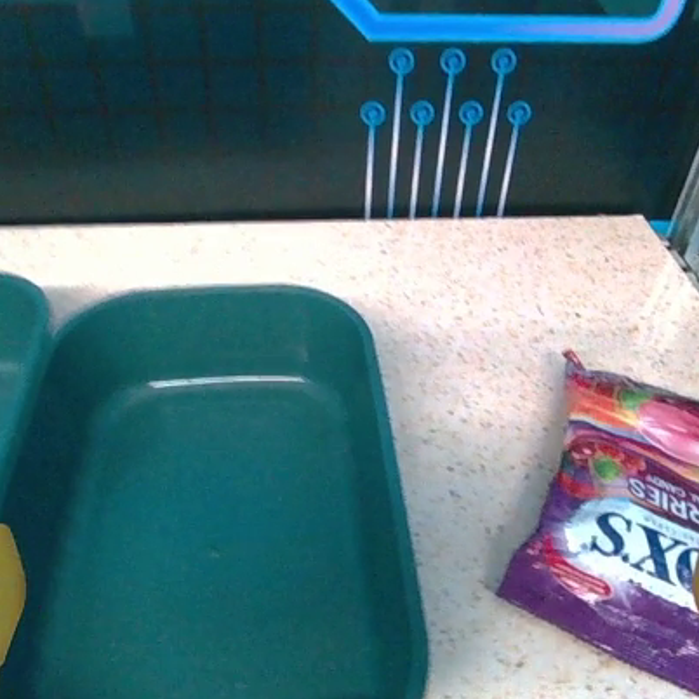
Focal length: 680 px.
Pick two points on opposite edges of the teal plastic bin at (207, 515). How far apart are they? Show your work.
Actual size ≈ 16.2 cm
Edge pixels: (6, 501), (402, 501)
Size in pixels = 402 - 6 = 396 px
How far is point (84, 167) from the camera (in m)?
0.508
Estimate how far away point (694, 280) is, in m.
0.527
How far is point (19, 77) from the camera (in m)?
0.462
